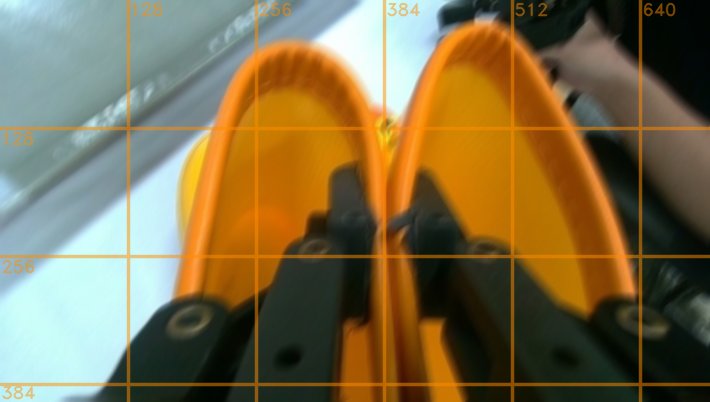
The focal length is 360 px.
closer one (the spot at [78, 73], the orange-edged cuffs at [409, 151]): the orange-edged cuffs at [409, 151]
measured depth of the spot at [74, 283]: 26.2 cm
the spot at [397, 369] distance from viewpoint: 8.1 cm
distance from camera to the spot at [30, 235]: 26.3 cm
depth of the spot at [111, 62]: 31.2 cm
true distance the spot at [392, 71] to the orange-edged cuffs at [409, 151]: 32.0 cm
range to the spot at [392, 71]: 39.7 cm
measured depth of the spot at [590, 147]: 45.7 cm
